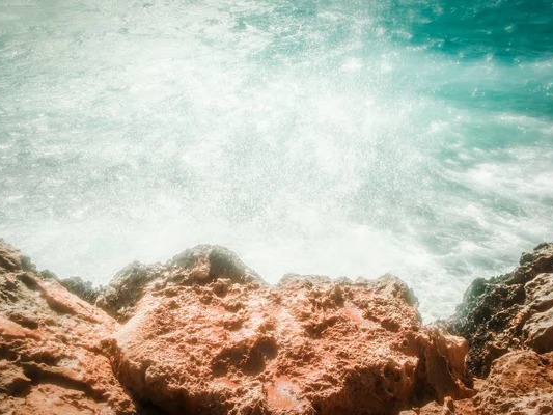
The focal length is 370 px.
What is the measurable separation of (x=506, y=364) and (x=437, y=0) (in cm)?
2669

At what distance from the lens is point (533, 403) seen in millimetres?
2301

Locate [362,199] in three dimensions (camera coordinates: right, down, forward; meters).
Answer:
(2.50, -0.22, 10.99)

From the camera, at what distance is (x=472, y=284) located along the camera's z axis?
190 inches

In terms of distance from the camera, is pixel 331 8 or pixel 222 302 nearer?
pixel 222 302

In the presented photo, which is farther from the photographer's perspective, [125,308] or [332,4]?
[332,4]

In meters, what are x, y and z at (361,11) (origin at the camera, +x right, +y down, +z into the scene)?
(5.11, -11.77, 22.76)

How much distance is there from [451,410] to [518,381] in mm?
509

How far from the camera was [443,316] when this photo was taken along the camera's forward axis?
7735mm

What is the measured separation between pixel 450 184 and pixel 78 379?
11.7 meters

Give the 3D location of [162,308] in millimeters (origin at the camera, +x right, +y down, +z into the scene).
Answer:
(-858, 760, 2786)

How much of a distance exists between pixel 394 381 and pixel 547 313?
166cm

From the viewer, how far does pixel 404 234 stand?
10084 mm

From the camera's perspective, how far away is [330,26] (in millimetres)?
20766

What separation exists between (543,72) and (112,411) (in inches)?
780

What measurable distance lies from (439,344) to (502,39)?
20.8m

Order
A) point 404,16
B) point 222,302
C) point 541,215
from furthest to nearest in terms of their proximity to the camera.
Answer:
1. point 404,16
2. point 541,215
3. point 222,302

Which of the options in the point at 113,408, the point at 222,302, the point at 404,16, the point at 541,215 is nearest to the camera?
the point at 113,408

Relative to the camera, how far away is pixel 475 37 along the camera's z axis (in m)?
19.5

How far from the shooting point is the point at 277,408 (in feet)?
7.52

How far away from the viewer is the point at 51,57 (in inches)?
648

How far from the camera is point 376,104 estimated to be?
598 inches

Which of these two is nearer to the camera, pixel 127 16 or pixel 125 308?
pixel 125 308
